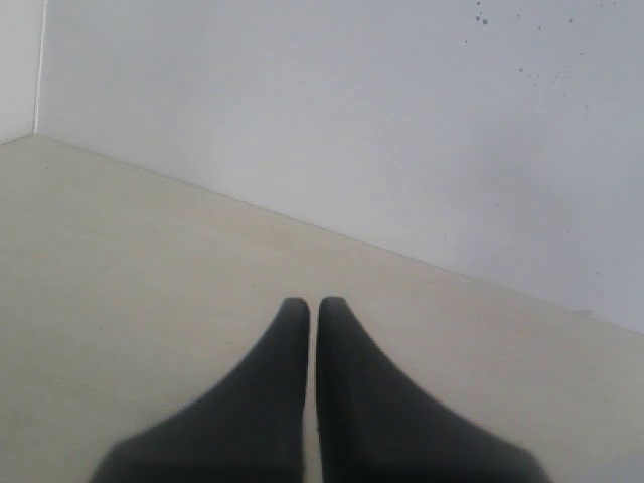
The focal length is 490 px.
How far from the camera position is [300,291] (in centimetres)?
54.8

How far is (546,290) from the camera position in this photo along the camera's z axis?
70.7 cm

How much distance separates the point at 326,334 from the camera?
9.5cm

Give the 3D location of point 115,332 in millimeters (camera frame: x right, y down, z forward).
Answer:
(-168, 94, 410)

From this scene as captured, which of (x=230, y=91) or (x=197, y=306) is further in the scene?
(x=230, y=91)

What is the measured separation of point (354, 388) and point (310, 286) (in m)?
0.491

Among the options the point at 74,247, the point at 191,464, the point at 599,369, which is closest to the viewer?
the point at 191,464

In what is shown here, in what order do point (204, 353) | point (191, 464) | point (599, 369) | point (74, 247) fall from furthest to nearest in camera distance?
point (599, 369) > point (74, 247) > point (204, 353) > point (191, 464)

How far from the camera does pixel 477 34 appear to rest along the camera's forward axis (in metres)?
0.582

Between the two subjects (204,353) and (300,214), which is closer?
(204,353)

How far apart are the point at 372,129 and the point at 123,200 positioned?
0.326 metres

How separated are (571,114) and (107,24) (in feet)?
1.920

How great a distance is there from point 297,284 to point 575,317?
1.353 feet

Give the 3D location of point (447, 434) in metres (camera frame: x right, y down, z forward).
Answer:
(0.016, 0.026, 0.061)

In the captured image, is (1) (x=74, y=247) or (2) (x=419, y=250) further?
(2) (x=419, y=250)

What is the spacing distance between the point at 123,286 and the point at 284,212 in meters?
0.285

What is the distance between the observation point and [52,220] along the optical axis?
53.0 centimetres

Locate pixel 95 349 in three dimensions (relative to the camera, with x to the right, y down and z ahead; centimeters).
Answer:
(-17.5, 10.1, 38.8)

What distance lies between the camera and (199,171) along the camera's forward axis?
27.51 inches

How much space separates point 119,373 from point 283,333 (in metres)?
0.329

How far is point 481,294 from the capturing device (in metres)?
0.678

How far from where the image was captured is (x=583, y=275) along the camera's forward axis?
2.264 feet

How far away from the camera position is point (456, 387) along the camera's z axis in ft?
1.566
